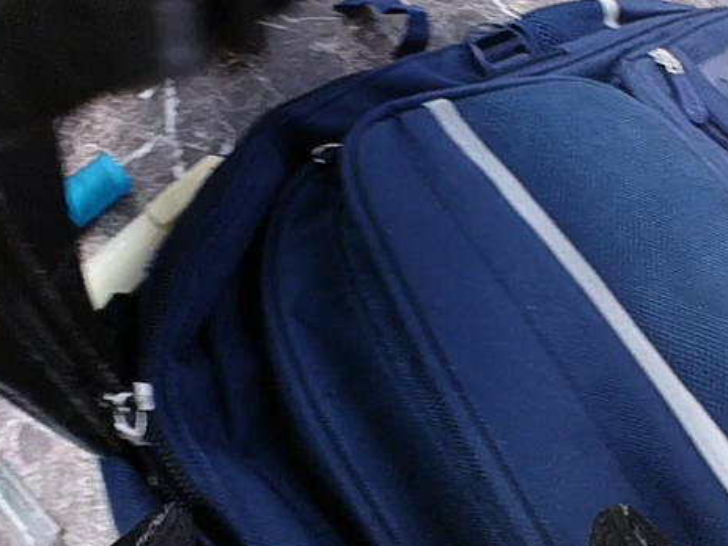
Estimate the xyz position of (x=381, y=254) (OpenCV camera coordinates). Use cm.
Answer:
(0.5, -0.5, 15.3)

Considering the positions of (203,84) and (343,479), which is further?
(203,84)

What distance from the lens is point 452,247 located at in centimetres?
15.4

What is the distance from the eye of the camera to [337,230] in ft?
0.544

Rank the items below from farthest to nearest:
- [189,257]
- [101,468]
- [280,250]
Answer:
[280,250], [189,257], [101,468]

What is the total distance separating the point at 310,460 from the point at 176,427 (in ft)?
0.117

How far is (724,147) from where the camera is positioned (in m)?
0.213

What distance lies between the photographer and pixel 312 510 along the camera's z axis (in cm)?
12.2

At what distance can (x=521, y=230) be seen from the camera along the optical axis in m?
0.160

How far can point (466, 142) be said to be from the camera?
0.600 ft

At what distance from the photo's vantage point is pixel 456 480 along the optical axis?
0.395 ft

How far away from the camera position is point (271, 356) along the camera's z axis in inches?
5.69

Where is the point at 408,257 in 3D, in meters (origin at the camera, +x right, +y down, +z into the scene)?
(0.012, -0.004, 0.151)

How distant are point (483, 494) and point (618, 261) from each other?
85mm

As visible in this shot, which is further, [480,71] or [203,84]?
[203,84]

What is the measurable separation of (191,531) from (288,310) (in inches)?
2.70

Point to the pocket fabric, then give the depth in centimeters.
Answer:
(423, 406), 13.1 centimeters

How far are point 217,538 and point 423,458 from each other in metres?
0.052
